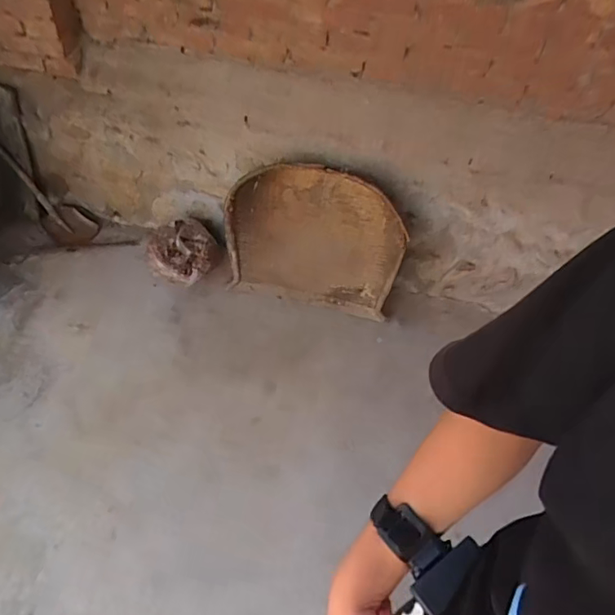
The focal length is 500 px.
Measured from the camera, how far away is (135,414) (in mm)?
1442

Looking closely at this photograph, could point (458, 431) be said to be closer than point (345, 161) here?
Yes

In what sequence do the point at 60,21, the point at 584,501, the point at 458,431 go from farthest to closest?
the point at 60,21, the point at 458,431, the point at 584,501

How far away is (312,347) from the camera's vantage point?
1691 millimetres

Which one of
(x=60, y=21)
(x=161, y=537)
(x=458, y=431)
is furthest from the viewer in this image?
(x=60, y=21)

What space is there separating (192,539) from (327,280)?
93.9 centimetres

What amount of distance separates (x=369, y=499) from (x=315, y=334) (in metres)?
0.569

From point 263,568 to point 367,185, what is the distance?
1.131m

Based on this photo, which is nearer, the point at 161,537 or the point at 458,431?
the point at 458,431

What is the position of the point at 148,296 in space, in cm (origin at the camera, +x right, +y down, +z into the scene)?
(-55.5, -3.8, 173.5)

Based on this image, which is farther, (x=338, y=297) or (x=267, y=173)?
(x=338, y=297)

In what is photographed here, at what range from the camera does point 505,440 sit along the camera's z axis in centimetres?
41.3

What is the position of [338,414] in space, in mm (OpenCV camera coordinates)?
(98, 343, 1592)

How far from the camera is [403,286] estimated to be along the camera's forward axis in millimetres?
1826

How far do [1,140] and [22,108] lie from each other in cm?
15.0

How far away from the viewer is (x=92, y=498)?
1315 mm

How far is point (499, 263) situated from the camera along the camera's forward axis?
1668mm

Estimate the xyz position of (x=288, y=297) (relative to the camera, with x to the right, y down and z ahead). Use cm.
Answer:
(-6.8, -3.6, 177.1)

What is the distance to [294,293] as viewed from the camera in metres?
1.773

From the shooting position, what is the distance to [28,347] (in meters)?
1.594

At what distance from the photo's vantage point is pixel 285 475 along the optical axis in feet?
4.624

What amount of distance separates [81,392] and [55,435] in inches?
5.50

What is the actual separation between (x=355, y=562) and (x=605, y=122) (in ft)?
5.117
